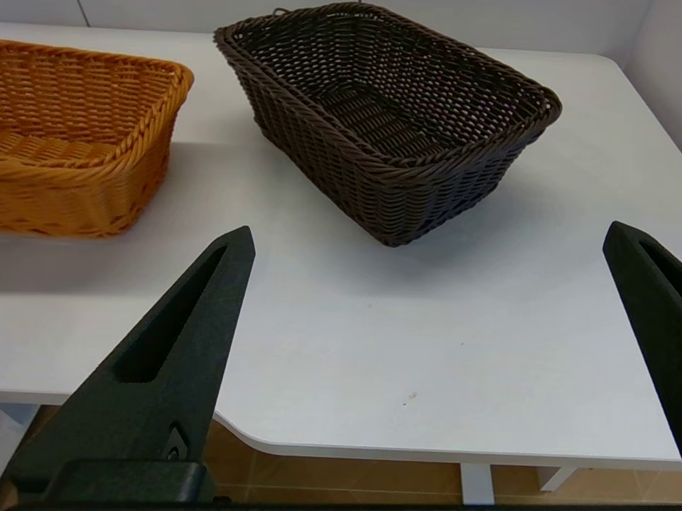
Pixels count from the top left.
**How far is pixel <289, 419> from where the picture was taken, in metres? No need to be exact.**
0.27 metres

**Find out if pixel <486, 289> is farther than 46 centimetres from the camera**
Nope

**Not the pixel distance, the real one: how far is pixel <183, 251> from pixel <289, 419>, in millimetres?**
172 millimetres

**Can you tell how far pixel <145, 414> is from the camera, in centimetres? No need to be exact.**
7 centimetres

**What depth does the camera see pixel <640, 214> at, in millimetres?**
395 millimetres

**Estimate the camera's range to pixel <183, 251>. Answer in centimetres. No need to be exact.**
38 centimetres

